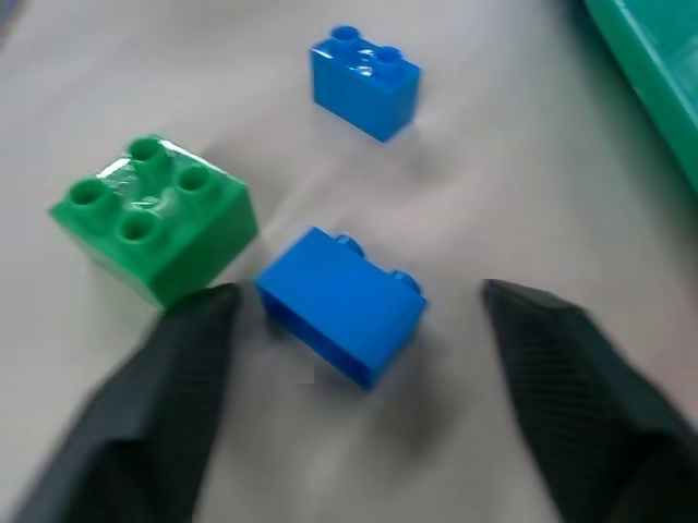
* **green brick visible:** Yes
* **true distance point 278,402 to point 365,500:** 26 millimetres
